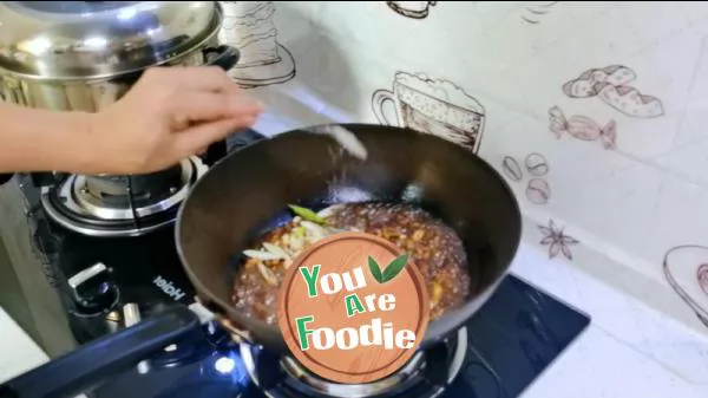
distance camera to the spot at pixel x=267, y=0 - 1209mm
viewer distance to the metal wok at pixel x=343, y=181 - 1209mm
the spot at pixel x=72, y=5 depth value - 1103mm
